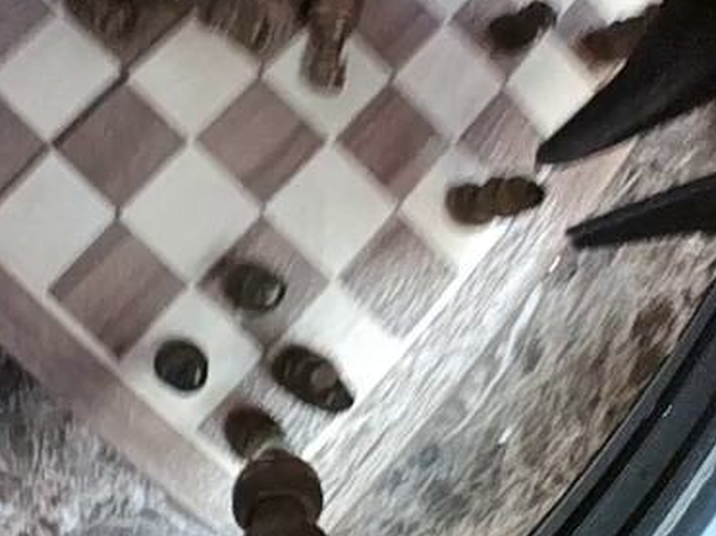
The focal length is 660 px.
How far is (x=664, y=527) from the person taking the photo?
27.3 cm

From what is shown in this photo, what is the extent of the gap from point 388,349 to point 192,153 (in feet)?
0.280

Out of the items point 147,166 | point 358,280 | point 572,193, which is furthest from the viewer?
point 572,193

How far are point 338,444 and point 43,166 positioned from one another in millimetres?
122

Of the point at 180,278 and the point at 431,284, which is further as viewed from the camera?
the point at 431,284

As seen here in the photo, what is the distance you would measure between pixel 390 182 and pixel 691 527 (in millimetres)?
227

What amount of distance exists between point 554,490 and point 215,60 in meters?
0.209

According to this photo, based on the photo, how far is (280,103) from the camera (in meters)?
0.197

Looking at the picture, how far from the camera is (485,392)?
0.806 ft

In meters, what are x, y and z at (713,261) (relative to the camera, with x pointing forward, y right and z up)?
(0.287, 0.170, 0.001)

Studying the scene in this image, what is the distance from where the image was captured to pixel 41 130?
174 millimetres

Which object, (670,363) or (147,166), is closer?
(147,166)

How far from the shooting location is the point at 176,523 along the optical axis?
0.686 ft

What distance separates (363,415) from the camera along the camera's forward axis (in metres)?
0.205

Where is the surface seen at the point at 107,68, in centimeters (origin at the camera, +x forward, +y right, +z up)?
(18.0, -7.3, 5.9)

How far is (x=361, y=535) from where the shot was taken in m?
0.230

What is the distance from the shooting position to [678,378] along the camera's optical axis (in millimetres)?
278

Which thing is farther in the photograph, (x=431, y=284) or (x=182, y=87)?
(x=431, y=284)

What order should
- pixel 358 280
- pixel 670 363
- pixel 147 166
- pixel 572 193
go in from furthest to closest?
1. pixel 670 363
2. pixel 572 193
3. pixel 358 280
4. pixel 147 166

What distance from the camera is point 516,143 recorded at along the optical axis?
22.4cm

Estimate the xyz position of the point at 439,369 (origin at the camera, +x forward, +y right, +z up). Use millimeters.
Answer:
(213, 27, -33)

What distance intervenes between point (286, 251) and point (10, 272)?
0.268 feet

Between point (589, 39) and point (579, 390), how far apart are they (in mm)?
138
